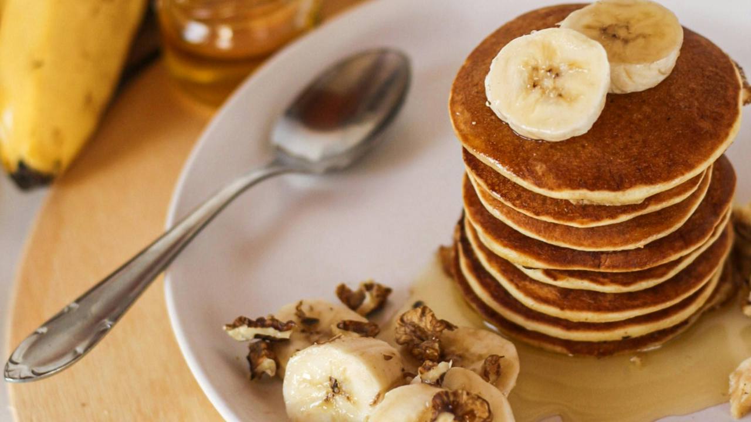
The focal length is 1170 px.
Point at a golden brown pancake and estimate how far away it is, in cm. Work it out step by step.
Position in the image: (620, 130)
Edges: (453, 126), (737, 124)
Size in the image = sqrt((737 - 453)^2 + (126 - 124)^2) = 284 px
Real size: about 6.6 cm
Distance from the camera = focal length * real size / size in the image = 1170 * 6.6 / 284 = 27.2 cm
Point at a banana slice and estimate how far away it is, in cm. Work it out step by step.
Position in the image: (550, 83)
Edges: (488, 97), (610, 70)
Size in the image = sqrt((610 - 488)^2 + (97 - 70)^2) = 125 px
Real size: about 2.9 cm
Distance from the camera = focal length * real size / size in the image = 1170 * 2.9 / 125 = 27.1 cm
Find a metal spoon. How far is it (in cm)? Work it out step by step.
Position in the image: (299, 149)
Edges: (7, 380), (407, 61)
Size in the image = sqrt((407 - 7)^2 + (380 - 61)^2) = 512 px
Real size: about 15.5 cm
Distance from the camera = focal length * real size / size in the image = 1170 * 15.5 / 512 = 35.4 cm
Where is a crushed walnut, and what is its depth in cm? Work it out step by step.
Position in the image: (259, 329)
Edges: (225, 329), (293, 328)
Size in the image = sqrt((293 - 225)^2 + (329 - 328)^2) = 68 px
Real size: about 1.7 cm
Distance from the camera = focal length * real size / size in the image = 1170 * 1.7 / 68 = 29.2 cm
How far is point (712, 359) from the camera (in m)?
0.290
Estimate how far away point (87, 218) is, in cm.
36.1
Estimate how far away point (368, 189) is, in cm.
35.0
